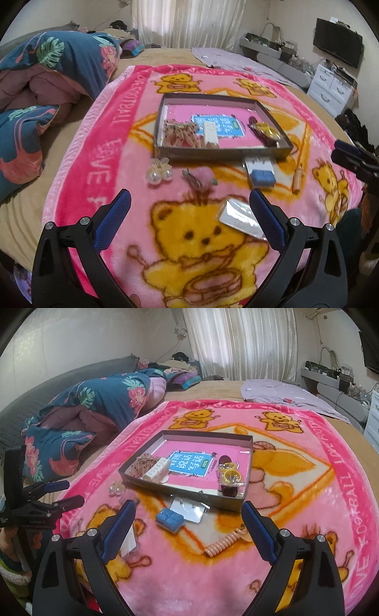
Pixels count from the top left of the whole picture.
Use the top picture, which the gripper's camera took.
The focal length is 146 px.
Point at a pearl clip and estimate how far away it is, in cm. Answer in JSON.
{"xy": [159, 171], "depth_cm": 22.9}
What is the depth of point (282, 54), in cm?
163.2
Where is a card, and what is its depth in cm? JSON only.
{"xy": [262, 177], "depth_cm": 22.3}
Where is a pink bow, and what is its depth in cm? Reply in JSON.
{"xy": [179, 135], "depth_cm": 27.3}
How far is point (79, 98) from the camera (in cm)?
43.7
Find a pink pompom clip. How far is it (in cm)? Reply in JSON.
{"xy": [201, 177], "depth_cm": 21.1}
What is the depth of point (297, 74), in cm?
131.2
